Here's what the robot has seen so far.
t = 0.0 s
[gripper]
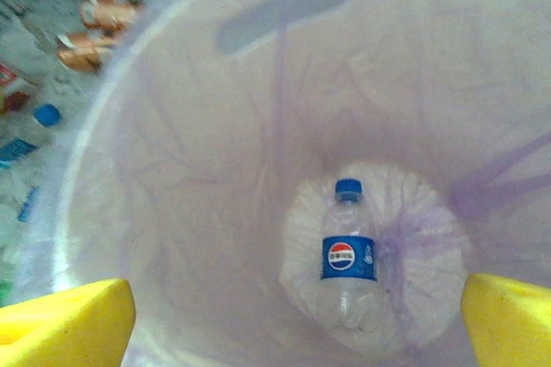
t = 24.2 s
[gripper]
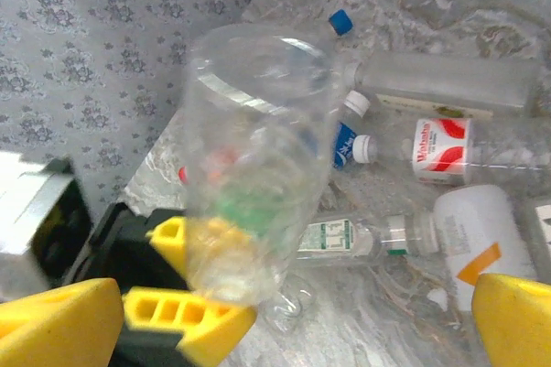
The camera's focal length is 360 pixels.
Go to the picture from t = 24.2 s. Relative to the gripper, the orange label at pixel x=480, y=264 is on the right.
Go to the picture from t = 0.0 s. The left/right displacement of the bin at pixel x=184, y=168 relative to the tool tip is seven centimetres left.
